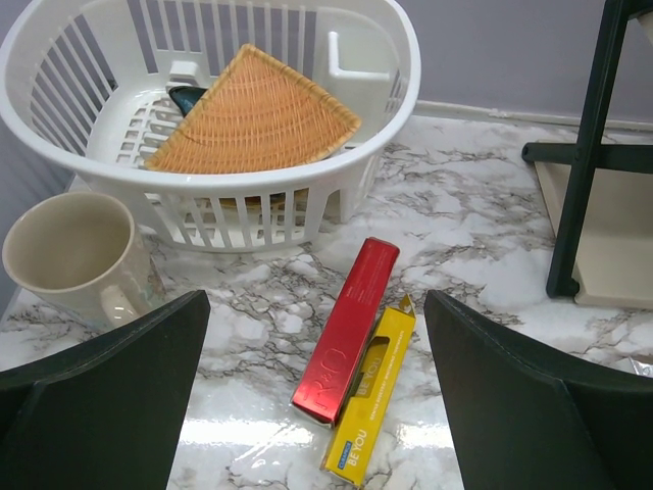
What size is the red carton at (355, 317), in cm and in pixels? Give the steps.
Physical size ≈ 18.9 cm
Edges: (310, 417), (389, 243)
Size in the image = √((389 − 310)² + (417 − 243)²) = 191 px
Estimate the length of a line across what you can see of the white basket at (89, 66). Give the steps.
Physical size ≈ 32.9 cm
Edges: (8, 126), (402, 126)
Size in the image = 402 − 8 = 394 px
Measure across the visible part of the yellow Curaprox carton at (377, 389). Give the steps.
Physical size ≈ 3.1 cm
Edges: (358, 383), (391, 394)
Size in the image = √((391 − 358)² + (394 − 383)²) = 35 px
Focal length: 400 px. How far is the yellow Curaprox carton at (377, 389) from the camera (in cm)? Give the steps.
Distance from the camera = focal length × physical size / size in the image = 400 × 3.1 / 35 = 35.4 cm
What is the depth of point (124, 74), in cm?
54.3
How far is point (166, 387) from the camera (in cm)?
11.5
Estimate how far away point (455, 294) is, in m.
0.457
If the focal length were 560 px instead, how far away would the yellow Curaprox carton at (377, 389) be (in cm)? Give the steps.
Distance from the camera = focal length × physical size / size in the image = 560 × 3.1 / 35 = 49.6 cm
